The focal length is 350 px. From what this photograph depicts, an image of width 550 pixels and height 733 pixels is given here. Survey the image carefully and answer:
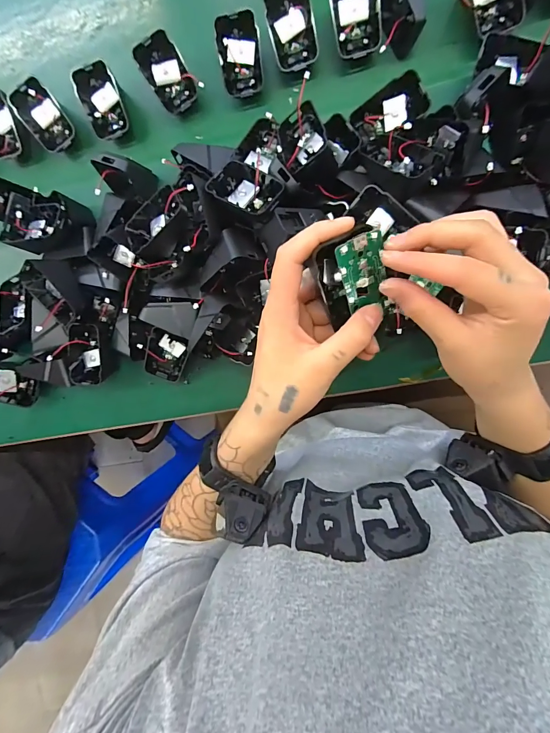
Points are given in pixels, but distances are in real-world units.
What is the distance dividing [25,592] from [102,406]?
0.338 meters

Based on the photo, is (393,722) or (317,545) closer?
(393,722)

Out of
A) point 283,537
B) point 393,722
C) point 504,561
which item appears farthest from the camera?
point 283,537

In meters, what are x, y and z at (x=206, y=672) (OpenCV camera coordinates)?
(-0.035, 0.153, 0.188)

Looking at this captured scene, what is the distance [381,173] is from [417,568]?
1.007 ft

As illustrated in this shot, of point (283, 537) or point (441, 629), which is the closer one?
point (441, 629)

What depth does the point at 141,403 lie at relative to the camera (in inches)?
17.43

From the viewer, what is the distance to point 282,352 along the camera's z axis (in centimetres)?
22.9

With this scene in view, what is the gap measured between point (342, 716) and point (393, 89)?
44.5cm

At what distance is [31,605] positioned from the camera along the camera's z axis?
0.580 metres

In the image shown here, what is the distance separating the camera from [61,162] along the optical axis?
1.359 feet

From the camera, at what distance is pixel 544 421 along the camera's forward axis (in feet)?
0.839

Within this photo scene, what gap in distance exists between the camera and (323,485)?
0.306 m

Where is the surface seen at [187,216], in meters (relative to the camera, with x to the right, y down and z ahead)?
(-0.091, -0.157, 0.349)

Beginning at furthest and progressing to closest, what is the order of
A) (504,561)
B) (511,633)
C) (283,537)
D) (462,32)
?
(462,32) > (283,537) > (504,561) > (511,633)

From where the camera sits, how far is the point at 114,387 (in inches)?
17.44

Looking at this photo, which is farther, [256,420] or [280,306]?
[256,420]

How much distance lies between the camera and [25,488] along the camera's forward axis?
0.542 meters

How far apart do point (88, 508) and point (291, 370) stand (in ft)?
2.227

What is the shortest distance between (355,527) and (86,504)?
0.661 meters

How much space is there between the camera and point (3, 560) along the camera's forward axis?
1.696 ft

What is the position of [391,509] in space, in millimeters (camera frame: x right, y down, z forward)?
(85, 102, 258)

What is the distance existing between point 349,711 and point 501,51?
1.595 feet
